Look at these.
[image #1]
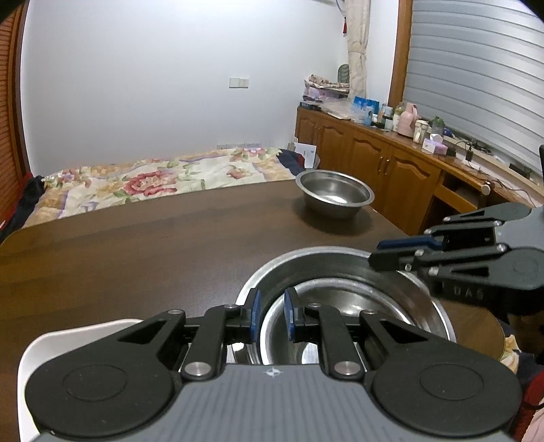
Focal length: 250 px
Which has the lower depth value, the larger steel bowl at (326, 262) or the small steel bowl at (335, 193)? The larger steel bowl is in front.
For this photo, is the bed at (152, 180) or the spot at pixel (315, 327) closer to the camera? The spot at pixel (315, 327), by the look of it.
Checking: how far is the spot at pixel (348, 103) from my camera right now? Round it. I'd estimate 178 cm.
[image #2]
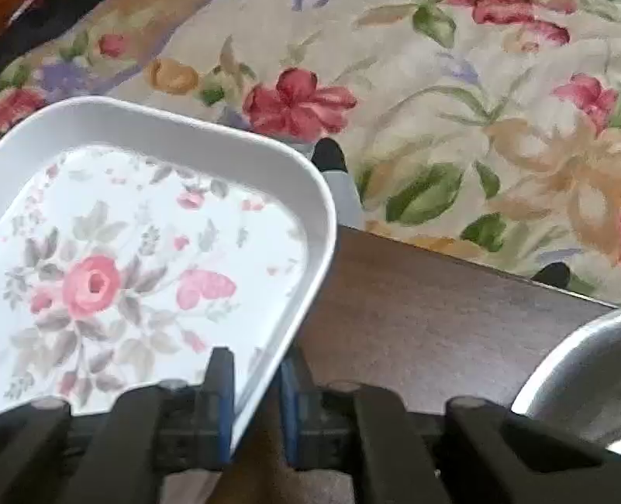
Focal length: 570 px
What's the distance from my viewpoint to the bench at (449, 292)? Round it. Depth: 22 cm.
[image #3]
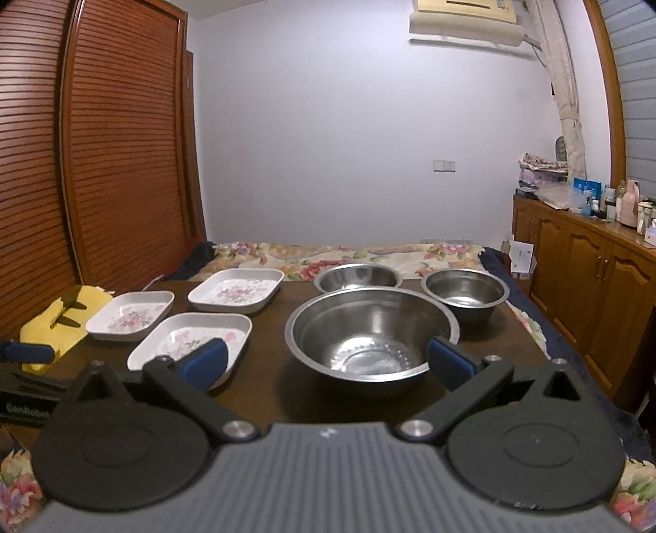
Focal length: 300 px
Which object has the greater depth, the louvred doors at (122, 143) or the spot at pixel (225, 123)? The spot at pixel (225, 123) is further.
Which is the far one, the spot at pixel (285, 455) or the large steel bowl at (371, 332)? It would be the large steel bowl at (371, 332).
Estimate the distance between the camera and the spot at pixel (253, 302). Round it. Depth: 43 cm.
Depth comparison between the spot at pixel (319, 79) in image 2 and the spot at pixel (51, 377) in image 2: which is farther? The spot at pixel (319, 79) in image 2 is deeper.
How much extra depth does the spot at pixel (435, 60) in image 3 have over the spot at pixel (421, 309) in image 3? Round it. Close to 136 cm.
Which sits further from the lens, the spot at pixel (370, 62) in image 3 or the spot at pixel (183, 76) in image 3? The more distant is the spot at pixel (370, 62) in image 3.
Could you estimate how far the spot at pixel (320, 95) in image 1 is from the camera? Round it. Maybe 183 cm.
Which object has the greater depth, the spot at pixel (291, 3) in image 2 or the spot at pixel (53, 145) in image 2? That would be the spot at pixel (291, 3) in image 2.
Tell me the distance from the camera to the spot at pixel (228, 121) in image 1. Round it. Roughly 193 cm.
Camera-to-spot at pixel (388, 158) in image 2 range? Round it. Estimated at 60 cm.
